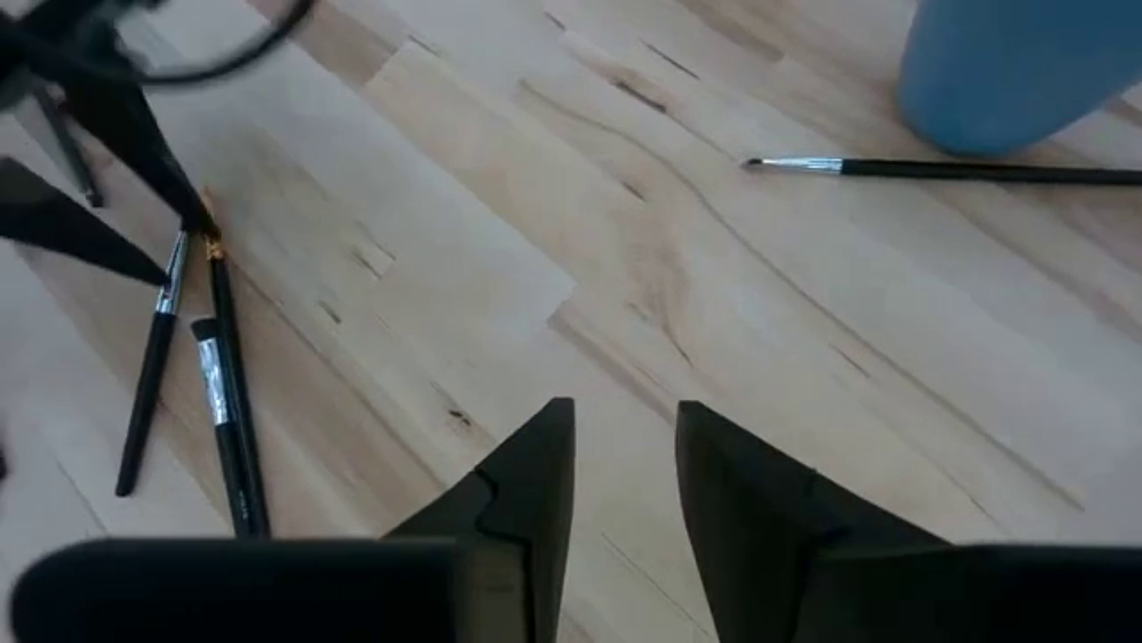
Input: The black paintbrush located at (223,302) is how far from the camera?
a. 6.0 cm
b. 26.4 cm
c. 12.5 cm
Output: b
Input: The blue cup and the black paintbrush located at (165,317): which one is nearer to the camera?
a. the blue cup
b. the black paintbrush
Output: a
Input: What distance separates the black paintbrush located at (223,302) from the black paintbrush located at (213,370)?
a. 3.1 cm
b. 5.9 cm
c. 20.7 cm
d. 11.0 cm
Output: a
